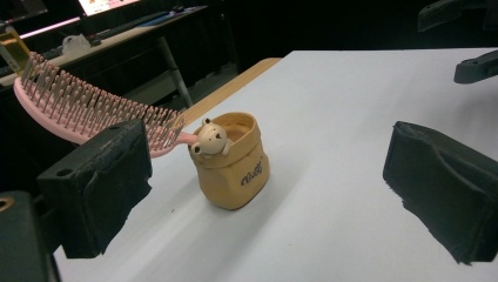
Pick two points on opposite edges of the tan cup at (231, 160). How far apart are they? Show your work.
True size ≈ 7.2 cm
Edges: (198, 171), (263, 151)
Size in the image = √((263 - 198)² + (171 - 151)²) = 68 px
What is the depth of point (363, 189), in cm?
26.0
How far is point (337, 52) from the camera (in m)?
0.575
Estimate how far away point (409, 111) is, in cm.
34.4
